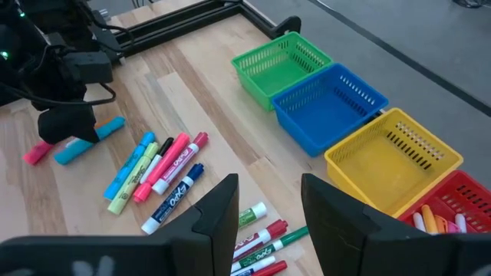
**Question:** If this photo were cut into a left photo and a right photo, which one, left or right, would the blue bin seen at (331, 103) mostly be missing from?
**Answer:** Left.

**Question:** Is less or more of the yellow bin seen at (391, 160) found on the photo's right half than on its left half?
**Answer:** More.

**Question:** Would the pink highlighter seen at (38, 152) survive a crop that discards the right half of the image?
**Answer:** Yes.

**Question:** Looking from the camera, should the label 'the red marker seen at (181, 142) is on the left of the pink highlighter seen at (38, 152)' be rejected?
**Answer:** Yes.

